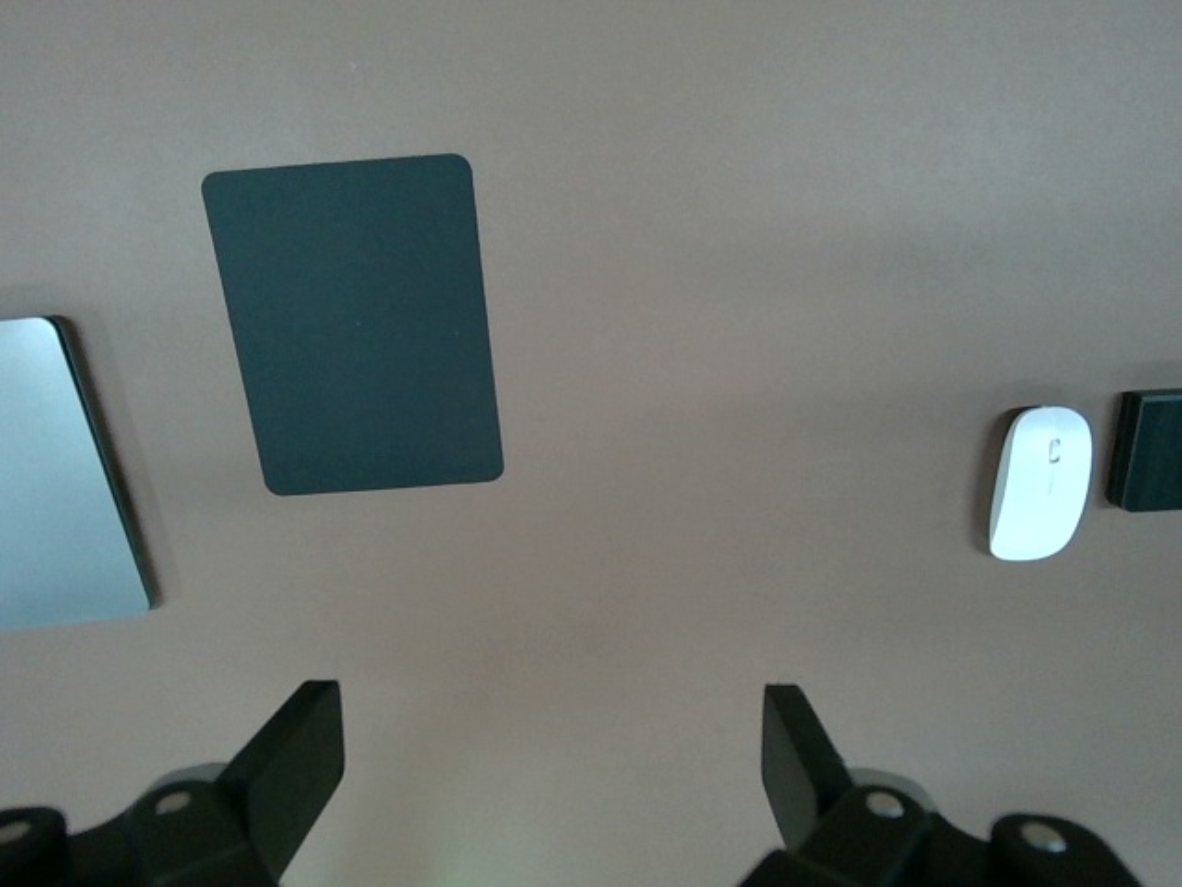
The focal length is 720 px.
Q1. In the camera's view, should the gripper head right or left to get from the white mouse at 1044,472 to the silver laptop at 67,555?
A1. left

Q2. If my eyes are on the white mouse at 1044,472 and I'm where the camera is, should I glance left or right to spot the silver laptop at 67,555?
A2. left

